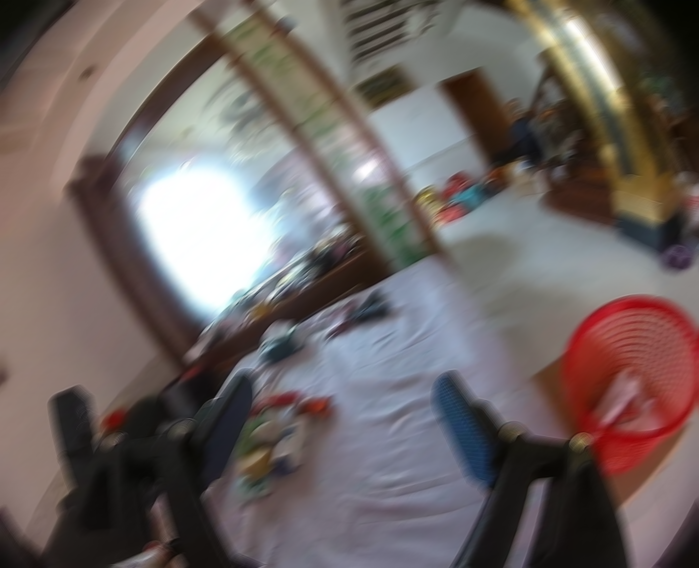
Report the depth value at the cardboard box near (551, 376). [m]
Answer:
0.27 m
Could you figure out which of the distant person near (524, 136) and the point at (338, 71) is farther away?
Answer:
the point at (338, 71)
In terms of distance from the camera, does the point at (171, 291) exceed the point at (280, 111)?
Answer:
yes
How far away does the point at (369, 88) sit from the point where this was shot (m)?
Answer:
3.41 m
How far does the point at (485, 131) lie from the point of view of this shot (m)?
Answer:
3.49 m
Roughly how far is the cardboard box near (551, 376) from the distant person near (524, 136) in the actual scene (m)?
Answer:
2.74 m
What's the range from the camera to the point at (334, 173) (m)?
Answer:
1.06 m
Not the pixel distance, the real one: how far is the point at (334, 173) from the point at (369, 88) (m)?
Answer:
3.82 m
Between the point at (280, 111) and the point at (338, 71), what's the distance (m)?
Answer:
3.02 m
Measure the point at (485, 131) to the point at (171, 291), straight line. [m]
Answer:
5.02 m
